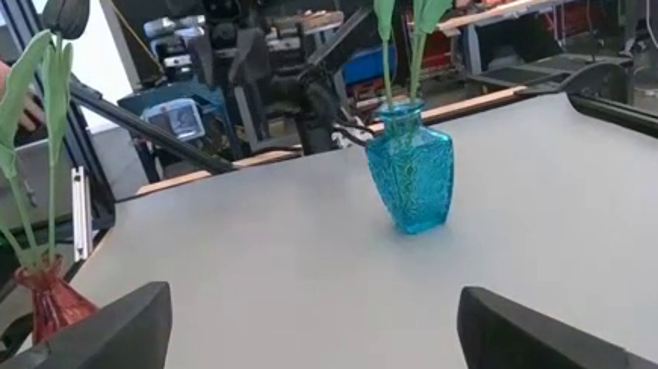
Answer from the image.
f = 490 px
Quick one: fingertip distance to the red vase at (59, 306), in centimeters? 37.6 centimeters.
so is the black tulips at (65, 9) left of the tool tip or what Yes.
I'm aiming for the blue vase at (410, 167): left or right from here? Right.
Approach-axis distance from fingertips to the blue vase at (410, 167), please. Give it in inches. 14.1 inches.
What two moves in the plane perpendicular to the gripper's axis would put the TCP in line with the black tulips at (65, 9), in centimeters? Left 17.9 centimeters and up 7.6 centimeters.
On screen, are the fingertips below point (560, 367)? No.
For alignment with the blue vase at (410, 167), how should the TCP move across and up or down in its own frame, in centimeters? Right 11.9 centimeters and down 6.2 centimeters.
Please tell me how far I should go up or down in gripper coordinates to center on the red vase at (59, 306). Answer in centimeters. Down 16.5 centimeters.
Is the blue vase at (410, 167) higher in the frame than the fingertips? Yes.
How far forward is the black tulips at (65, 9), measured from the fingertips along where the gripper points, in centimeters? 33.1 centimeters.
